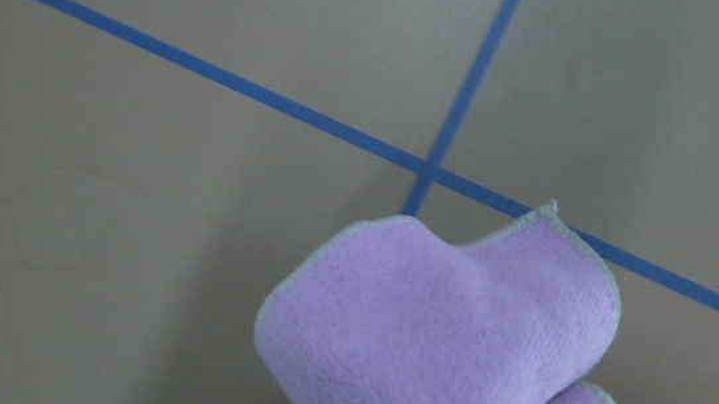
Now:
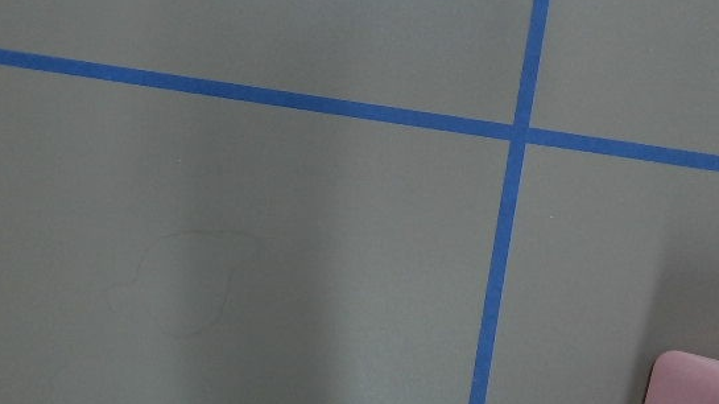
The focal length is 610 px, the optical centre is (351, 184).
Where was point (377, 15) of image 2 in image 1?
[329, 28]
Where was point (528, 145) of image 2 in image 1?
[432, 184]
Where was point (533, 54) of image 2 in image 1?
[460, 103]
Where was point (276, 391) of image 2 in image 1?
[110, 353]
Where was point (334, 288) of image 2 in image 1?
[204, 265]
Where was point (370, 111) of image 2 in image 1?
[294, 109]
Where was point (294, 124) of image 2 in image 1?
[220, 101]
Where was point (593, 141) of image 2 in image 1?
[494, 198]
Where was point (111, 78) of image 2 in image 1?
[69, 11]
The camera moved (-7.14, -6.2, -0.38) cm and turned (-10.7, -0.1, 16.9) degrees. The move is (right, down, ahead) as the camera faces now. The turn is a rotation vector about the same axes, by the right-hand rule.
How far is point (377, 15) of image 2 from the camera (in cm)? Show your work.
Same point in image 1: (329, 28)
Lens distortion: small
Without the rotation = (329, 28) rotated by (10.7, 0.1, -16.9) degrees = (264, -85)
Parallax in x = 264 - 377 = -113 px
Pixels from centre = 264 - 351 = -87 px
Depth = (focal length * move right - pixels from centre * move ahead) / parallax = (610 * (-7.14) - (-87) * (-0.38)) / (-113) = (-4355.4 - 33.06) / (-113) = -4388.46 / (-113) = 38.8 cm
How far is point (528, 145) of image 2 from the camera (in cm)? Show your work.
Same point in image 1: (432, 184)
Lens distortion: small
Without the rotation = (432, 184) rotated by (10.7, 0.1, -16.9) degrees = (414, 46)
Parallax in x = 414 - 528 = -114 px
Pixels from centre = 414 - 351 = 63 px
Depth = (focal length * move right - pixels from centre * move ahead) / parallax = (610 * (-7.14) - 63 * (-0.38)) / (-114) = (-4355.4 - (-23.94)) / (-114) = -4331.46 / (-114) = 38.0 cm
